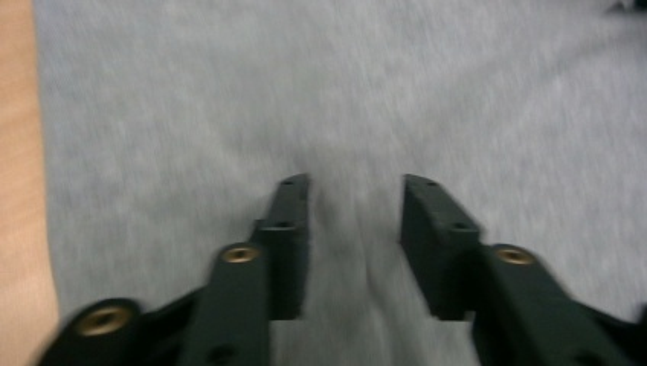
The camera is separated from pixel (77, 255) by 10.1 centimeters.
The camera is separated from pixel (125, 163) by 10.5 centimeters.
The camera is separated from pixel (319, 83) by 13.9 centimeters.
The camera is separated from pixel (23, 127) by 12.9 centimeters.
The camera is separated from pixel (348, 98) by 13.5 centimeters.
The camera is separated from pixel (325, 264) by 9.4 centimeters.
